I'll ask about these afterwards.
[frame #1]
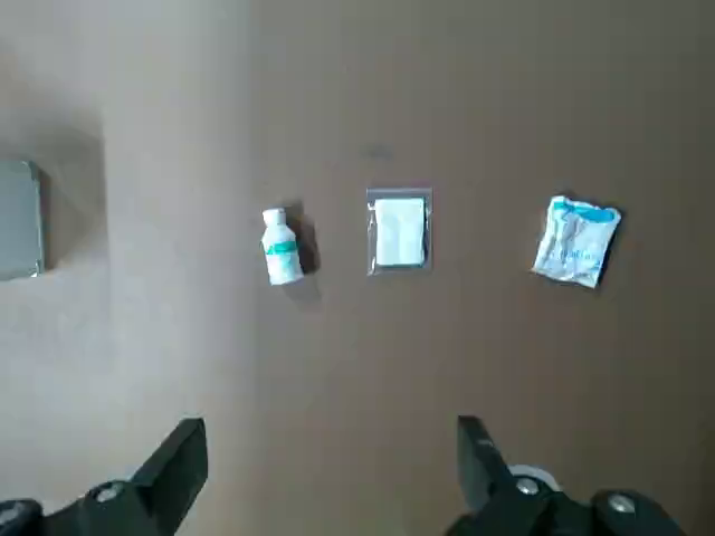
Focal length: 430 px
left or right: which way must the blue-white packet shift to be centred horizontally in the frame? left
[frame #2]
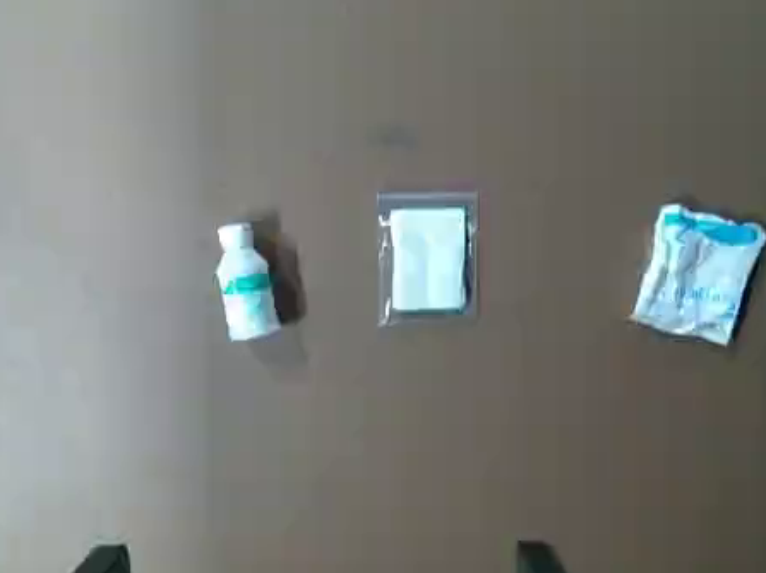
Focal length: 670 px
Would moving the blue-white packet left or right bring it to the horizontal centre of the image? left
